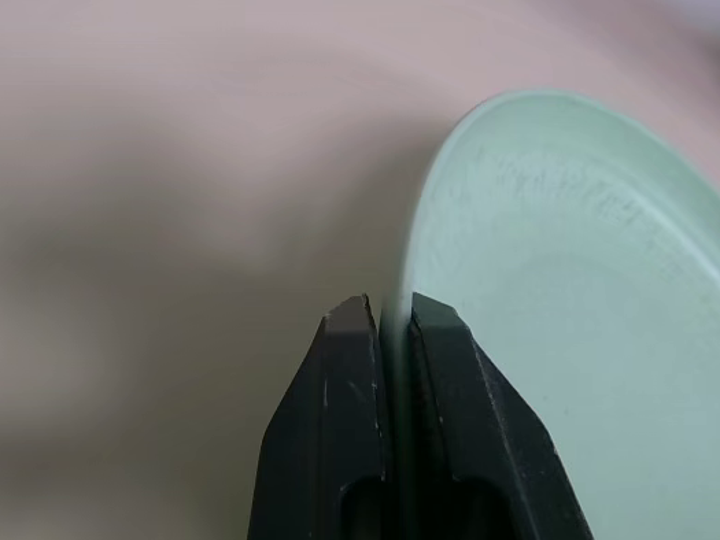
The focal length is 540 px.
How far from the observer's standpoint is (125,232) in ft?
0.39

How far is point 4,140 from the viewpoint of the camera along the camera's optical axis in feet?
0.37

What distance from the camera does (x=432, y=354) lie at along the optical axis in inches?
2.94

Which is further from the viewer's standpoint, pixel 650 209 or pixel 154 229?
pixel 650 209

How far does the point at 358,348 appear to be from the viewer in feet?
0.25

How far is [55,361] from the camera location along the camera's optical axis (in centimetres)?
9.8

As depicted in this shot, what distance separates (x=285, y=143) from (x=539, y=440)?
11.0cm

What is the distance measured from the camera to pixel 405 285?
8.9 centimetres

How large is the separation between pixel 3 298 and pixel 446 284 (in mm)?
94

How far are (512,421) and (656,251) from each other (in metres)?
0.15

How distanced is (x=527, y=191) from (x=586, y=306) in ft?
0.12

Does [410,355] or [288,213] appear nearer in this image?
[410,355]

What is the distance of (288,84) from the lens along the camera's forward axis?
6.53 inches

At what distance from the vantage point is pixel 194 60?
15.3 cm

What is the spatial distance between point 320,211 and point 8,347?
7.8 centimetres

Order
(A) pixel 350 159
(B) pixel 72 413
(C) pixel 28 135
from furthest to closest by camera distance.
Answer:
(A) pixel 350 159 → (C) pixel 28 135 → (B) pixel 72 413

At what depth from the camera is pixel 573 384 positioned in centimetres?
14.4

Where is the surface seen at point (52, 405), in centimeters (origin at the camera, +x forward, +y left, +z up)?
(9.3, 5.4, -2.4)

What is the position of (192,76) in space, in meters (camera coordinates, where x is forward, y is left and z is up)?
(0.150, 0.047, 0.055)

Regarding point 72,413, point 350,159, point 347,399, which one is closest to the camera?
point 347,399

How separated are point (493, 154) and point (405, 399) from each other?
0.10 m

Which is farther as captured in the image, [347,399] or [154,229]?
[154,229]

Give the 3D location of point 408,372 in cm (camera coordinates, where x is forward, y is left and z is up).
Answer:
(8.0, -0.7, -1.5)
